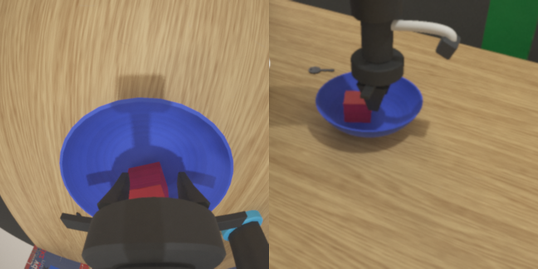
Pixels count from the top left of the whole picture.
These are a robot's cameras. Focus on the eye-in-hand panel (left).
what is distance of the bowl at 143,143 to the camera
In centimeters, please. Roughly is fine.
17
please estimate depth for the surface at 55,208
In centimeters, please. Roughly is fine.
26
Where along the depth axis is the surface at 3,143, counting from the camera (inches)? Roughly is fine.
8
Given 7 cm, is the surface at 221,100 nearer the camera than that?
No
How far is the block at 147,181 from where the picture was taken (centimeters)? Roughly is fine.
15
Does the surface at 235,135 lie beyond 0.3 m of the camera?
No
